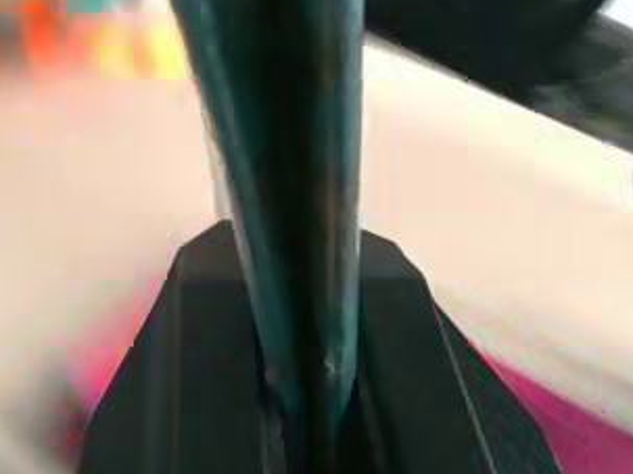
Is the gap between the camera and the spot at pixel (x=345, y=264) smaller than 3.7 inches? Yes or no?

yes

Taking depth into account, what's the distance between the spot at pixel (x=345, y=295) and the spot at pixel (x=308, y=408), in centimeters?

1.0 centimeters

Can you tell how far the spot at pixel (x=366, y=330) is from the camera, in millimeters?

70 millimeters

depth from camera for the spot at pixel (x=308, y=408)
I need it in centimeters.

6.6 centimeters

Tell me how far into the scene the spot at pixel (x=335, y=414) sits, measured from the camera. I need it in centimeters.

6.6 centimeters

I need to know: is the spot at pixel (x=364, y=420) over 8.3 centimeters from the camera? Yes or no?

no

